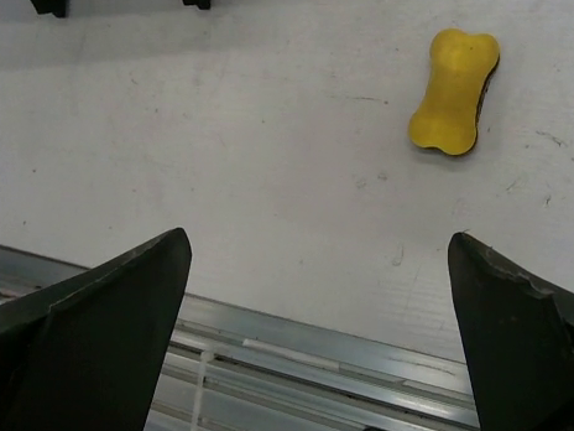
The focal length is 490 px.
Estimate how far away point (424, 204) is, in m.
0.308
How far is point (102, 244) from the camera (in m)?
0.397
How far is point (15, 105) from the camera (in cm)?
43.6
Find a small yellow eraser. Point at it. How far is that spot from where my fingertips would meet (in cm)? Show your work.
Where the fingertips would meet: at (317, 243), depth: about 14.9 cm
Small yellow eraser: at (443, 125), depth: about 28.7 cm
Ahead = object depth - fingertip depth = 28.7 - 14.9 = 13.8 cm
Right of the fingertips: about 6.9 cm
Down from the fingertips: about -5.4 cm
Straight-line distance = sqrt(ahead^2 + right^2 + down^2) = sqrt(13.8^2 + 6.9^2 + (-5.4)^2) = 16.3 cm
